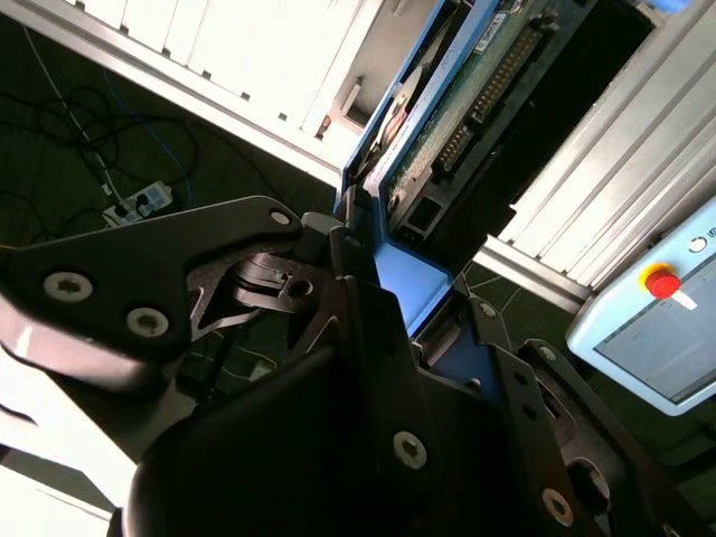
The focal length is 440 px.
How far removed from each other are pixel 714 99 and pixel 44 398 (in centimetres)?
55.1

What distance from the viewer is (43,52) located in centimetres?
118.6

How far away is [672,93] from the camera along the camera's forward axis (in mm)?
414

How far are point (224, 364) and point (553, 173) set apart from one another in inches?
58.85

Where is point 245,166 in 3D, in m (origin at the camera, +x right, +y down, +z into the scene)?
(-0.335, -0.302, 1.334)

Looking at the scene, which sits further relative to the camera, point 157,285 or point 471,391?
point 471,391

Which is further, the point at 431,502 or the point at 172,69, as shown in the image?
the point at 172,69

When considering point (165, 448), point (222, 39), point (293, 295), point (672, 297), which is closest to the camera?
point (165, 448)

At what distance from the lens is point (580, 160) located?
449 millimetres

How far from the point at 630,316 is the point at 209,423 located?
54.7 cm

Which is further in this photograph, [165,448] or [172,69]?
[172,69]

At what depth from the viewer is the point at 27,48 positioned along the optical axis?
118.4 centimetres

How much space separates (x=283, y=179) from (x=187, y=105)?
36.65 inches

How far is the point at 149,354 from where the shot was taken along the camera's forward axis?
0.065m

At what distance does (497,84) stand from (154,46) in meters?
0.398

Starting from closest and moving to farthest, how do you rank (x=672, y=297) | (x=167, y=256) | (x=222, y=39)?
(x=167, y=256) → (x=222, y=39) → (x=672, y=297)

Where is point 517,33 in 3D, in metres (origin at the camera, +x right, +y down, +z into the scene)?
(0.041, -0.059, 0.111)

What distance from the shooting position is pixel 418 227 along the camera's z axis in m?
0.131

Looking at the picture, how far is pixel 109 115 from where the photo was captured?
126.5 centimetres

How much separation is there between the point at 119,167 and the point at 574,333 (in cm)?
133.1

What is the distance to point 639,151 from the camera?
1.451ft

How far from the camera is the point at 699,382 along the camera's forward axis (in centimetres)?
55.0

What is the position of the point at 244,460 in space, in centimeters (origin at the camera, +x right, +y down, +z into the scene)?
(-1.5, 2.7, 6.0)
